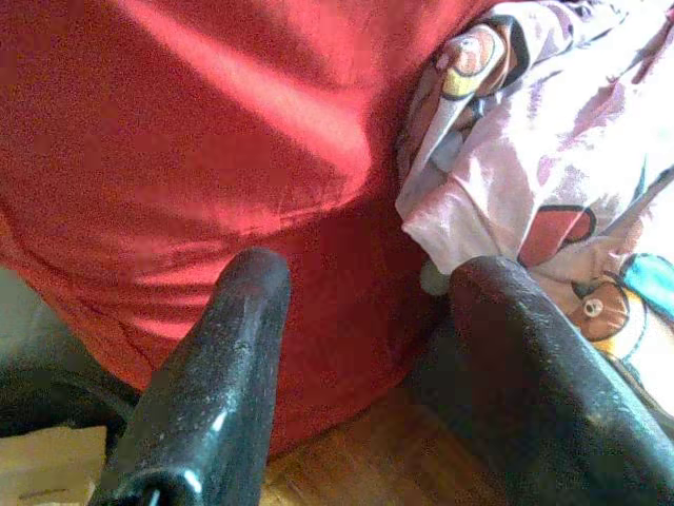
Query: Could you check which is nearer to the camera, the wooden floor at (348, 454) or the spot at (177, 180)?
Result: the spot at (177, 180)
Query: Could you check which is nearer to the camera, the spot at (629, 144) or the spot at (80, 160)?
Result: the spot at (80, 160)
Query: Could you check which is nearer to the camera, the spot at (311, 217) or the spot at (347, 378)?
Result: the spot at (311, 217)
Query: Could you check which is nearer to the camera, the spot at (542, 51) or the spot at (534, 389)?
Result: the spot at (534, 389)
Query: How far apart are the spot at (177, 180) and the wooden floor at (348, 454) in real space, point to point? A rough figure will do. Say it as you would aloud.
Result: five hundred forty-nine millimetres
